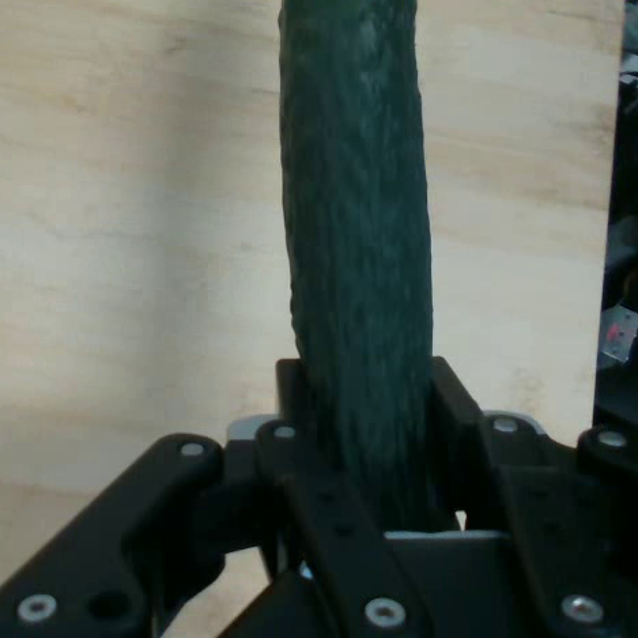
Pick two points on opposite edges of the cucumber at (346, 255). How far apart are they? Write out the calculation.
Real size ≈ 3.0 cm
Opposite edges: (288, 259), (429, 251)
Size in pixels = √((429 - 288)² + (259 - 251)²) = 141 px
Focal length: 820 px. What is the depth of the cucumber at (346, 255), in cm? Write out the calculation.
Depth = focal length · real size / size in pixels = 820 · 3.0 / 141 = 17.4 cm
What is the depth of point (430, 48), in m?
0.330
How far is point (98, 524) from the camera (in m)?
0.121
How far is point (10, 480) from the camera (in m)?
0.288
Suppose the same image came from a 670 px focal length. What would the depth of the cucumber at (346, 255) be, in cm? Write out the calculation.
Depth = focal length · real size / size in pixels = 670 · 3.0 / 141 = 14.3 cm
